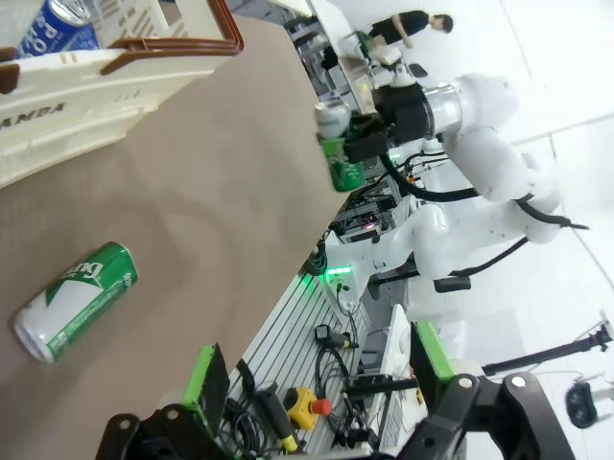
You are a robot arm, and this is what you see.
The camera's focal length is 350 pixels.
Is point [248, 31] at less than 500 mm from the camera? No.
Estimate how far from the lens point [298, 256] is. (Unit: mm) Measured from the camera, point [298, 256] is 710 mm away.
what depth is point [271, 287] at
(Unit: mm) Along the camera's viewing axis, point [271, 287] is 599 mm out.
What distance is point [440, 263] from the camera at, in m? The camera is separated from point [440, 263] by 0.912 m.
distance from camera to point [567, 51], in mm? Point [567, 51] has a depth from the camera of 2744 mm.
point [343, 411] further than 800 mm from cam Yes.
